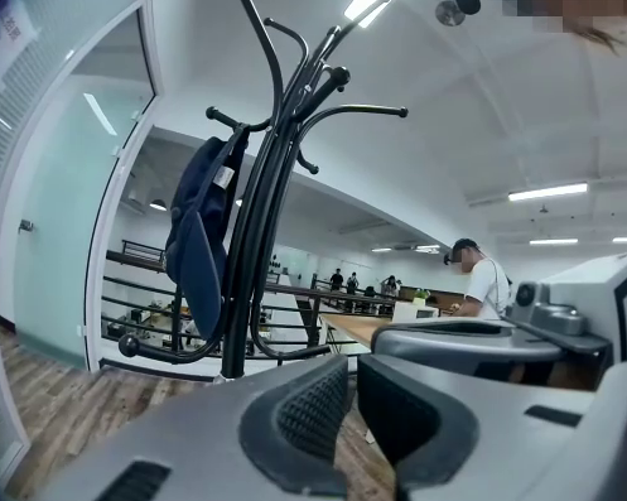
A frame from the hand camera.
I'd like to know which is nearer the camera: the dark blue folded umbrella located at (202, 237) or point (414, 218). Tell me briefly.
the dark blue folded umbrella located at (202, 237)
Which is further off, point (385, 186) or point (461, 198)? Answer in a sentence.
I'd go with point (461, 198).
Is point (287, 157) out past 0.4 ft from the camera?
yes
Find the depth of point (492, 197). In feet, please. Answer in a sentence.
Point (492, 197) sits about 9.3 ft away.
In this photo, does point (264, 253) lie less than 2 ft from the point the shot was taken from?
yes
